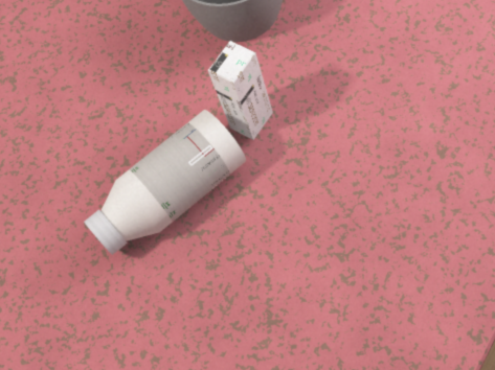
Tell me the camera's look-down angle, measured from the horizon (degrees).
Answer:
63
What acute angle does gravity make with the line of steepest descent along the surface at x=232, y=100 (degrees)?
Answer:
0
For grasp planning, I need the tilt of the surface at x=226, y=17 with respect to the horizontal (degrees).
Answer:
85
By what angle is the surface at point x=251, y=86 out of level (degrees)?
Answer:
90
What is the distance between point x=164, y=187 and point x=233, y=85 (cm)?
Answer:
8
